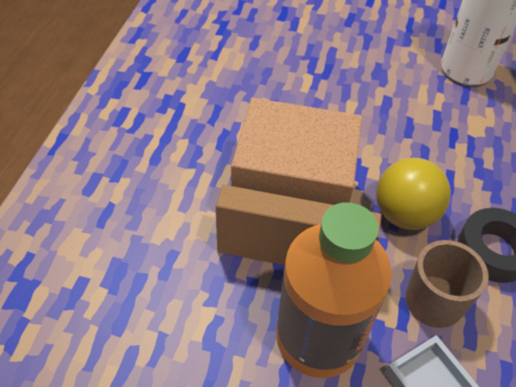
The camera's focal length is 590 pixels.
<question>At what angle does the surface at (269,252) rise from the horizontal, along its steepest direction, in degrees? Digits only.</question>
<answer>90</answer>
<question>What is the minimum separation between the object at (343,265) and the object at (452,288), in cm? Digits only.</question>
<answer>3.8</answer>
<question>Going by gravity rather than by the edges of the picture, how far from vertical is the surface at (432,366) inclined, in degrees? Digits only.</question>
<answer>90</answer>
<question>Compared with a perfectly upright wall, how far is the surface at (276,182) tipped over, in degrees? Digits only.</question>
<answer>0</answer>
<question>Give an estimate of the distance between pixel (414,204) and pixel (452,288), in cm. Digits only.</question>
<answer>7.0</answer>
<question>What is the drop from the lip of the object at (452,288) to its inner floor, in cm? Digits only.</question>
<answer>4.2</answer>
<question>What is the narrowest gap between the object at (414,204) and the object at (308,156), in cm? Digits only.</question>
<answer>2.2</answer>
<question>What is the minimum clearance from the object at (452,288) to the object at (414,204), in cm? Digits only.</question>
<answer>2.8</answer>
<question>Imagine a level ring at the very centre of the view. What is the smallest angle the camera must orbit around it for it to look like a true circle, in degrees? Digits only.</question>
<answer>38</answer>
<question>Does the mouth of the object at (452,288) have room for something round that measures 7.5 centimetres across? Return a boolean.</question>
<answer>False</answer>
